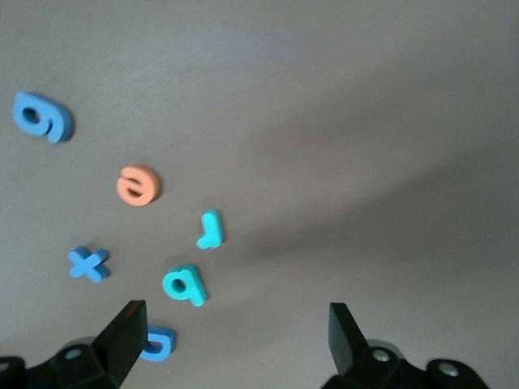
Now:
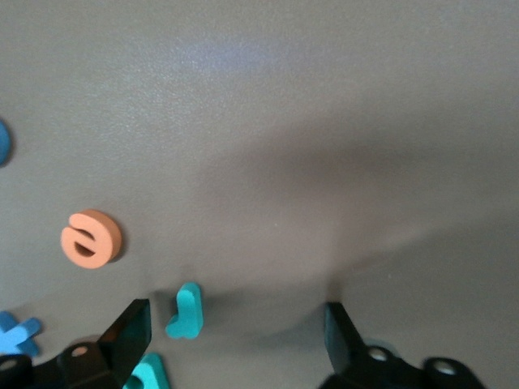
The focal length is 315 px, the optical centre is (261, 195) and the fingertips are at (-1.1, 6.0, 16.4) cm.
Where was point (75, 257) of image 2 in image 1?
[127, 199]
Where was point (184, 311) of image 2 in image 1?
[208, 229]
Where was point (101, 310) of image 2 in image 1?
[149, 237]
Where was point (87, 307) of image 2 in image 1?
[138, 236]
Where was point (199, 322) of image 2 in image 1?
[221, 235]
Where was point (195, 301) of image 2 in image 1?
[216, 221]
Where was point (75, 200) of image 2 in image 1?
[123, 158]
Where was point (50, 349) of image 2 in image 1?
[116, 271]
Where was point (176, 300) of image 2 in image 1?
[201, 221]
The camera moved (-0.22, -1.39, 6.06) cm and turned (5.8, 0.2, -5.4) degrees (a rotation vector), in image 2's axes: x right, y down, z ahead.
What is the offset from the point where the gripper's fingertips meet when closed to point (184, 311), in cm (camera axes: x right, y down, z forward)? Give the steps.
Match in image 1: (208, 229)
Lens distortion: small
Without the rotation = (208, 229) rotated by (-5.8, -0.2, 5.4) degrees = (202, 256)
Disparity in y = 256 - 311 = -55 px
Pixels from centre = 256 - 195 = 61 px
Depth = (focal length × move down - pixels from centre × move ahead) / disparity = (315 × (-1.39) - 61 × 6.06) / (-55) = (-437.85 - 369.66) / (-55) = -807.51 / (-55) = 14.7 cm
Right of the camera = (x - centre x) × depth / focal length = (184 - 261) × 14.7 / 315 = -3.6 cm
Down from the camera = (y - centre y) × depth / focal length = (311 - 195) × 14.7 / 315 = 5.4 cm
From the fingertips = (right, down, depth) - fingertips = (-3.6, 5.4, 14.7) - (-1.1, 6.0, 16.4) = (-2.5, -0.6, -1.7) cm
Is that point where the fingertips would close? maybe
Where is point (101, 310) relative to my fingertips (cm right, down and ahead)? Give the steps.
Match in image 1: (149, 237)
Lens distortion: small
Without the rotation = (149, 237) rotated by (-5.8, -0.2, 5.4) degrees = (141, 259)
Disparity in y = 259 - 310 = -51 px
Pixels from centre = 259 - 195 = 64 px
Depth = (focal length × move down - pixels from centre × move ahead) / disparity = (315 × (-1.39) - 64 × 6.06) / (-51) = (-437.85 - 387.84) / (-51) = -825.69 / (-51) = 16.2 cm
Right of the camera = (x - centre x) × depth / focal length = (101 - 261) × 16.2 / 315 = -8.2 cm
Down from the camera = (y - centre y) × depth / focal length = (310 - 195) × 16.2 / 315 = 5.9 cm
From the fingertips = (right, down, depth) - fingertips = (-8.2, 5.9, 16.2) - (-1.1, 6.0, 16.4) = (-7.1, -0.1, -0.2) cm
Is that point where the fingertips would close? no
